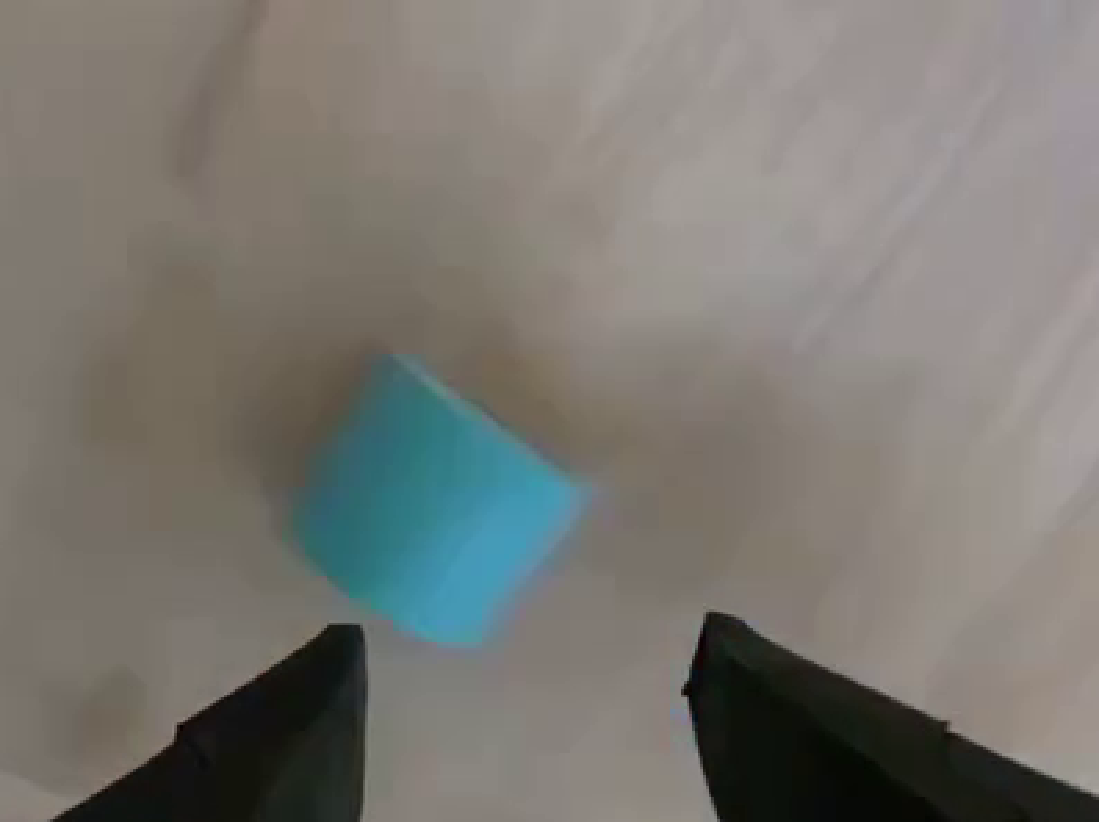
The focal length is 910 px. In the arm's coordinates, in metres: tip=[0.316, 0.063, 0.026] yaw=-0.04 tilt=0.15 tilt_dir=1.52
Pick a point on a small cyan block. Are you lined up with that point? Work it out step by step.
Small cyan block: at (433, 543)
Going straight down, the gripper lands at: (517, 602)
Offset right in the image ~ -0.011 m
Offset up in the image ~ 0.011 m
Image right, in the arm's axes = (cos(yaw), sin(yaw)) = (cos(-0.04), sin(-0.04)) = (0.999, -0.040)
Image up, in the arm's axes = (-sin(yaw), cos(yaw)) = (0.040, 0.999)
Move = offset right * image right + offset up * image up = -0.011 * (0.999, -0.040) + 0.011 * (0.040, 0.999) = (-0.011, 0.011) m
Goal = tip + move = (0.316, 0.063) + (-0.011, 0.011) = (0.305, 0.074) m
Length of the move = sqrt((-0.011)**2 + 0.011**2) = 0.016 m
Lined up (within 0.02 m)? 0.016 < 0.02, so yes
